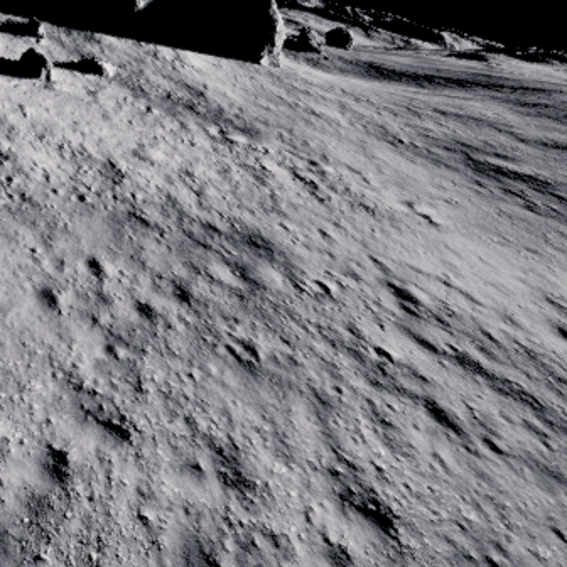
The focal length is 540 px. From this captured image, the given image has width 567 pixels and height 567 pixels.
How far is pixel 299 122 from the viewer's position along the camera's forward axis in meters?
30.8

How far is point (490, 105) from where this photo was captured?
57541 millimetres

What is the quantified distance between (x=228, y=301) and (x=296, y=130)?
1862cm

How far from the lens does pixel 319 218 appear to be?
1922 centimetres

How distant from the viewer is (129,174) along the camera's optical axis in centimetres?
1727

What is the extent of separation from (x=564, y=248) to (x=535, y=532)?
15652mm

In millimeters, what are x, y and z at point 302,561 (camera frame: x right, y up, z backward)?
(192, -3554, -8051)

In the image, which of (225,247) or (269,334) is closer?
(269,334)

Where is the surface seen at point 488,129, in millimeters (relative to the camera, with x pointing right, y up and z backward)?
(15825, 12280, -42321)

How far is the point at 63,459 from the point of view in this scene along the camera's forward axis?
7989mm

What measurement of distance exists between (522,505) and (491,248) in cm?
1237

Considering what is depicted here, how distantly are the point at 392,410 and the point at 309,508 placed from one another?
320 cm

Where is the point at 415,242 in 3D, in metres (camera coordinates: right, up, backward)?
(4.59, 1.63, -19.69)

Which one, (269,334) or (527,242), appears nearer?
(269,334)

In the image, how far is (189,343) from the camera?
36.3 ft

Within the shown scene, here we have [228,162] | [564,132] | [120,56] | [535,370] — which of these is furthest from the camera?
[564,132]

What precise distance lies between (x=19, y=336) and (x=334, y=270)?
897 cm

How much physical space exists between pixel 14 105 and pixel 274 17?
30.0 metres

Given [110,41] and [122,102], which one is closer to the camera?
[122,102]

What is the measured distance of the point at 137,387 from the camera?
962 centimetres

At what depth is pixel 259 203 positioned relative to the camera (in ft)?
61.6

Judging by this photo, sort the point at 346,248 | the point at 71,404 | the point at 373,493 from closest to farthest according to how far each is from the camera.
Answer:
the point at 71,404 < the point at 373,493 < the point at 346,248

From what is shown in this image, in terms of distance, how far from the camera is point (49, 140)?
17237mm
